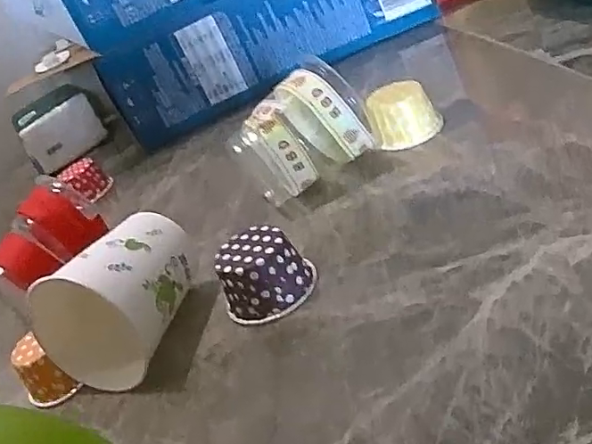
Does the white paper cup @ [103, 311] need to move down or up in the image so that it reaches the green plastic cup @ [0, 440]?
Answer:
Down
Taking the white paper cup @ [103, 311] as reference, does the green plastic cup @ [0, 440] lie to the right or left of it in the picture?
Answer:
Left
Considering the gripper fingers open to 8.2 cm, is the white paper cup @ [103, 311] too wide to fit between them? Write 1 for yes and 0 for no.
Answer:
0
